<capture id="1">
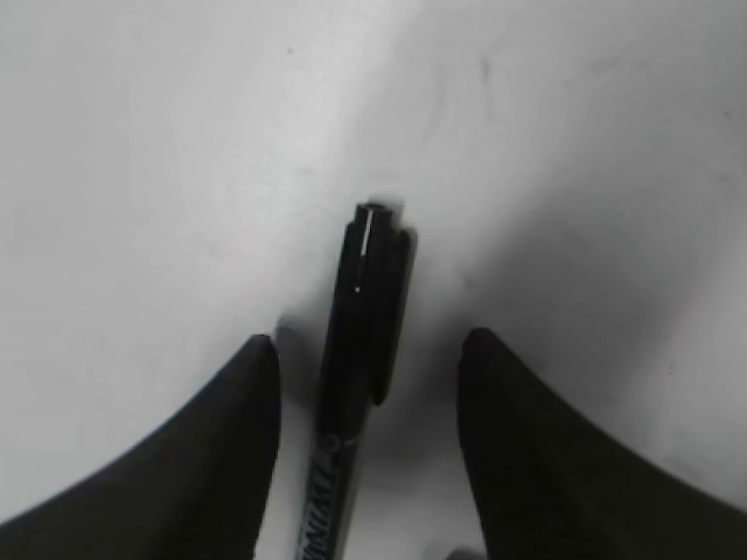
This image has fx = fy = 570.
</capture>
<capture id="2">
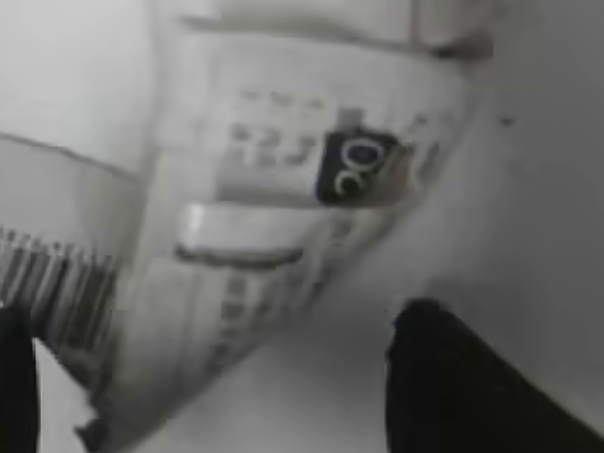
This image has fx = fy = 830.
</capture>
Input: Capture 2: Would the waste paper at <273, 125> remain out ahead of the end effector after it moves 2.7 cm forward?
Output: No.
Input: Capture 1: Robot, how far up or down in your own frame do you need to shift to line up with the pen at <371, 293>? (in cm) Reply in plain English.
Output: Looks like 2.5 cm up.
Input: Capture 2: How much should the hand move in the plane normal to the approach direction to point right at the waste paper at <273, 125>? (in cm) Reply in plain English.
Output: It needs 0.8 cm to the right and 3.4 cm up.
